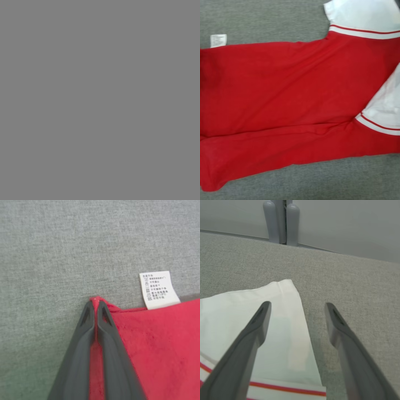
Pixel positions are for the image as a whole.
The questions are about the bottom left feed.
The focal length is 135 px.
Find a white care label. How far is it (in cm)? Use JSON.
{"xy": [158, 290], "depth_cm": 10.6}
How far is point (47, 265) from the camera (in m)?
0.097
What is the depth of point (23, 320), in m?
0.090
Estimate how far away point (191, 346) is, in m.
0.102
